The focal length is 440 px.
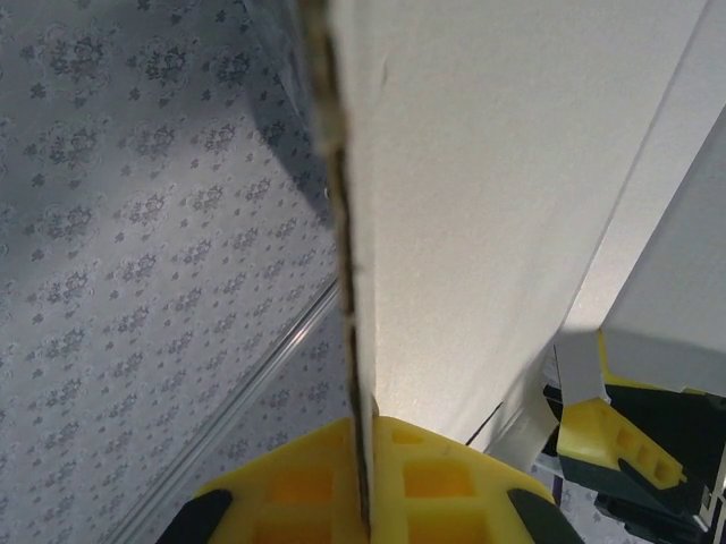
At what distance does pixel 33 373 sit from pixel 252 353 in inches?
16.20

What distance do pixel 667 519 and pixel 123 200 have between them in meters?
0.571

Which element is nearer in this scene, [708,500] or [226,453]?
[708,500]

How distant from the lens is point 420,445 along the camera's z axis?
77 millimetres

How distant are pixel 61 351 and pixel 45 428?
5.26 inches

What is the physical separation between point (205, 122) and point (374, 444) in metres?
0.553

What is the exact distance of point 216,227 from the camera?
0.652 metres

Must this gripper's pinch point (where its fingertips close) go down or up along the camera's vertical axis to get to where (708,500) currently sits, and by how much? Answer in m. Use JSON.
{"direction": "down", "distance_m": 0.080}

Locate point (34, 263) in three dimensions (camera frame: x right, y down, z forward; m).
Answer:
(-0.361, -0.010, 0.479)

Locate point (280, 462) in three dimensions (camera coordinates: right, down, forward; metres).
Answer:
(-0.014, 0.032, 0.074)

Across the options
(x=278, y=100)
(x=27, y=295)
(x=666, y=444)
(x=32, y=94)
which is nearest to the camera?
(x=666, y=444)

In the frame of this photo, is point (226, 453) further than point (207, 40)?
Yes

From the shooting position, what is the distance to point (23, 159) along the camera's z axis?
418 millimetres

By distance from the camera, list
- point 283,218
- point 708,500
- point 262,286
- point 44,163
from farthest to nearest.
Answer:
point 262,286 → point 283,218 → point 44,163 → point 708,500

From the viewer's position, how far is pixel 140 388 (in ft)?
2.325

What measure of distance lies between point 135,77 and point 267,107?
18.4 centimetres

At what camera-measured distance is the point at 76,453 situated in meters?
0.677

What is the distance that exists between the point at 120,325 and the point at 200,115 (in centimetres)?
31.1

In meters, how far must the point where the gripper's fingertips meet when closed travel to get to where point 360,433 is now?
0.016

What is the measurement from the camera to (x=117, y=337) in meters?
0.620

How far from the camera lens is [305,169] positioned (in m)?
0.736

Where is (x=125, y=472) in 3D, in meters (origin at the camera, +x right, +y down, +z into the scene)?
(-0.434, 0.362, 0.795)

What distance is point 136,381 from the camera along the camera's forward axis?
0.696 m

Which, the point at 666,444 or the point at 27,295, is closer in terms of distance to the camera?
the point at 666,444

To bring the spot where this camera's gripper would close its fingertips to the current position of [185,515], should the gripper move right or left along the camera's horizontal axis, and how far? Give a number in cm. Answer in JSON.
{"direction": "left", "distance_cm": 2.5}

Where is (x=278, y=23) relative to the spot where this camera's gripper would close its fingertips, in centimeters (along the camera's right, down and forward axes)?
(-8.9, -29.0, 35.5)

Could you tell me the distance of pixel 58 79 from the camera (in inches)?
15.97
